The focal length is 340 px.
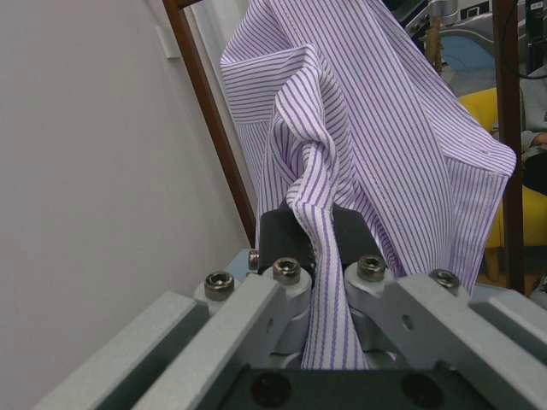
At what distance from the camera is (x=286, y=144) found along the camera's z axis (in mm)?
182

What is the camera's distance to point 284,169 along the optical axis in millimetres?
194

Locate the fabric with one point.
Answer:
(376, 128)

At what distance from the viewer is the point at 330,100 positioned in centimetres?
19.1

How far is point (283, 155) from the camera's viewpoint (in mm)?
189

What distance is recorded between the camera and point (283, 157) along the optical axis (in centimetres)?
19.0

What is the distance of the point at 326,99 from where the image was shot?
189 mm
